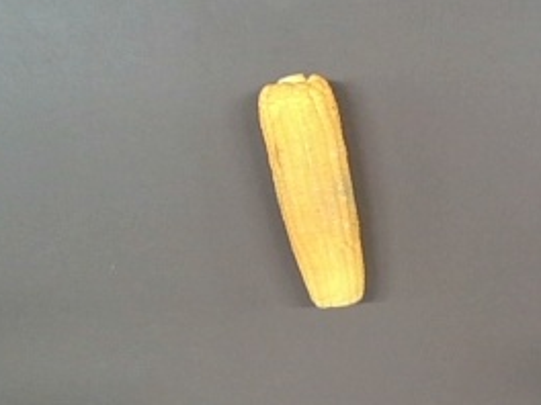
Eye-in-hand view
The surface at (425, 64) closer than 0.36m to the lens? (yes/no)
No.
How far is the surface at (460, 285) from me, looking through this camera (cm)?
55.0cm.
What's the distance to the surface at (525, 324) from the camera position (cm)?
54.7cm.
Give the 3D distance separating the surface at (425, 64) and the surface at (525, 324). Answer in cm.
19.7cm.
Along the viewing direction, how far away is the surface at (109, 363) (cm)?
59.8cm.
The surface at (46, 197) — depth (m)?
0.586m.
